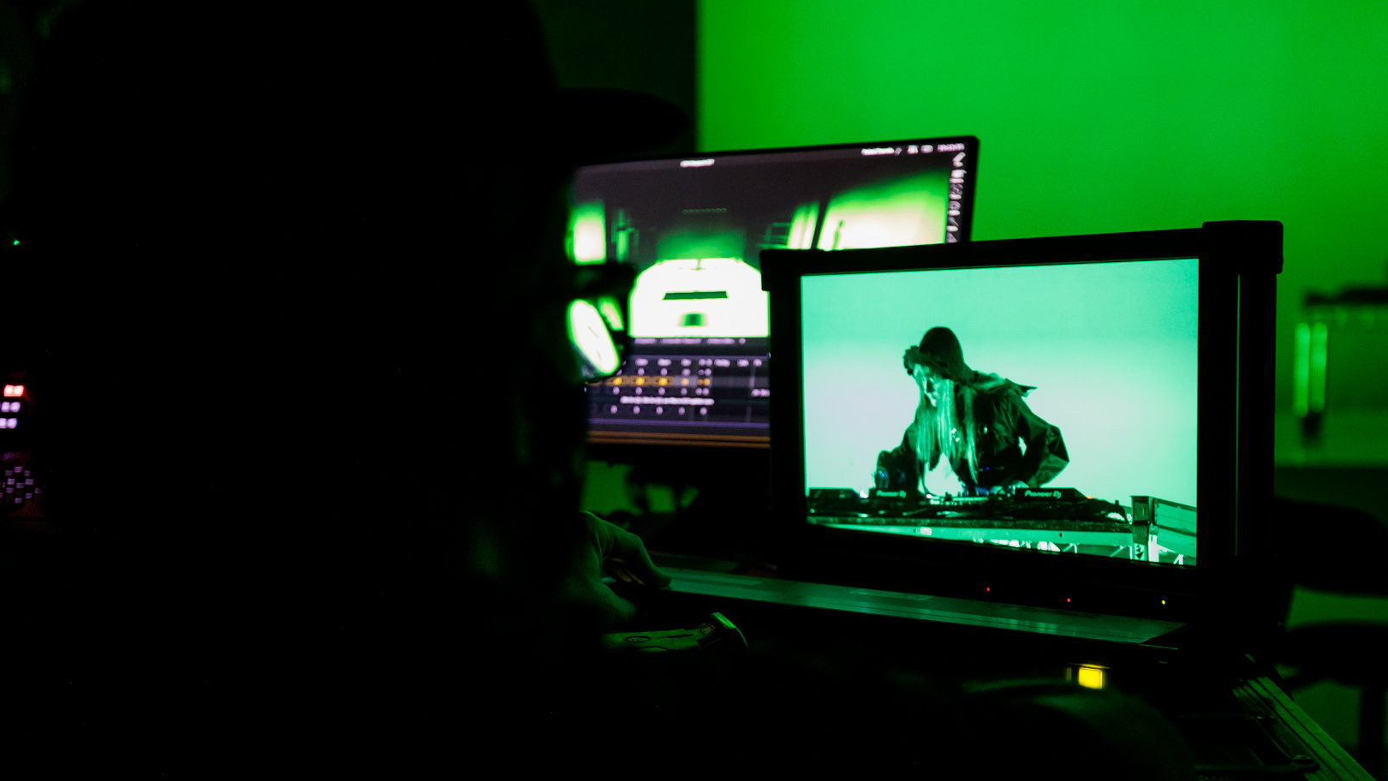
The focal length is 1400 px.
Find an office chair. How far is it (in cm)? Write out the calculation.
Pixel: (1356, 641)
Endpoints: (1290, 501), (1381, 778)
Span in the image = sqrt((1381 - 1290)^2 + (778 - 501)^2) = 292 px
Real span: about 87.9 cm
Depth = focal length * real span / span in the image = 1400 * 87.9 / 292 = 421.4 cm
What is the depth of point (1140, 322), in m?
2.42
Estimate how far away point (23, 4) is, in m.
4.31
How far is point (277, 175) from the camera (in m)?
1.49
